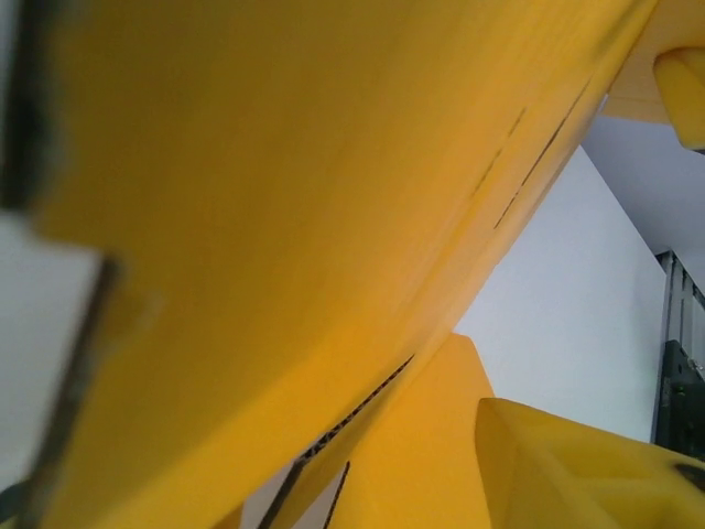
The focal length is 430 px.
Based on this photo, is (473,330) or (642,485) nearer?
(642,485)

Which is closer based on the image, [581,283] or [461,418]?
[461,418]

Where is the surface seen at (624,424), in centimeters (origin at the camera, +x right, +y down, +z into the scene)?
(24.2, 14.1, 37.7)

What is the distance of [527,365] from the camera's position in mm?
322

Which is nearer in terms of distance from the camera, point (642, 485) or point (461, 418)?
point (642, 485)

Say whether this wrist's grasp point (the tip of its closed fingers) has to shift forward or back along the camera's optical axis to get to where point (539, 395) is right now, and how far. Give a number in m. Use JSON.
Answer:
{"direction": "forward", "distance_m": 0.224}

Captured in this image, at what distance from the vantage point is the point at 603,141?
25.00 inches

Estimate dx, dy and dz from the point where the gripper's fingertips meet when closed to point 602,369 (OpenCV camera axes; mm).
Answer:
(230, 62, 301)

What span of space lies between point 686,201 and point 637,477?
0.729m

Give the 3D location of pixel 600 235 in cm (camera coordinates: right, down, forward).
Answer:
(31.1, -3.6, 53.1)

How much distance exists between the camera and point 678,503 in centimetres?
5.6

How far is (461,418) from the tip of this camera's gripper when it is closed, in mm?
178

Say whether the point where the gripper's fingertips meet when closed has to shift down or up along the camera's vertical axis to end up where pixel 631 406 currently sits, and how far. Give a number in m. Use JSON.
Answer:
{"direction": "down", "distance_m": 0.098}

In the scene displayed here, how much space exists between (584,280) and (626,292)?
0.105 metres

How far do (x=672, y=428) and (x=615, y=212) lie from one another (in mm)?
315

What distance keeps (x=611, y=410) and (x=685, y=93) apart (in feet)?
1.031

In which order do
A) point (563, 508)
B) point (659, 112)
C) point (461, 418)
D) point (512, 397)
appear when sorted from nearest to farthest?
point (563, 508)
point (659, 112)
point (461, 418)
point (512, 397)

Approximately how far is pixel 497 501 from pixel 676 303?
0.655 meters

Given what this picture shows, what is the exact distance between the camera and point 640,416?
0.403m

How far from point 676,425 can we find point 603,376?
0.093m

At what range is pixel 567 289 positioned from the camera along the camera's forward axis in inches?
16.27

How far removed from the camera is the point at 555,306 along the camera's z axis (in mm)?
385

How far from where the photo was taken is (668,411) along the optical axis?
16.11 inches

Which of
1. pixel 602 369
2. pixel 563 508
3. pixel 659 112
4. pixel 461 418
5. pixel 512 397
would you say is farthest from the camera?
pixel 602 369

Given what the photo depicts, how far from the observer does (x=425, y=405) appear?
0.238m

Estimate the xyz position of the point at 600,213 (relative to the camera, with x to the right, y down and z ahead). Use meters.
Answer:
(0.332, -0.068, 0.566)

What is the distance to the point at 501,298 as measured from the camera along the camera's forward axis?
0.336m
